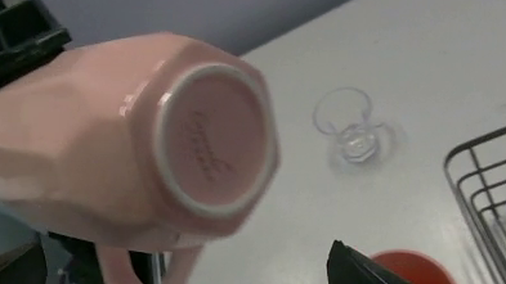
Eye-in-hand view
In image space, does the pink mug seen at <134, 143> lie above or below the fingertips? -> In the image, the pink mug seen at <134, 143> is above the fingertips.
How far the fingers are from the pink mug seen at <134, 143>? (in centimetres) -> The Euclidean distance from the gripper fingertips to the pink mug seen at <134, 143> is 3.6 centimetres.
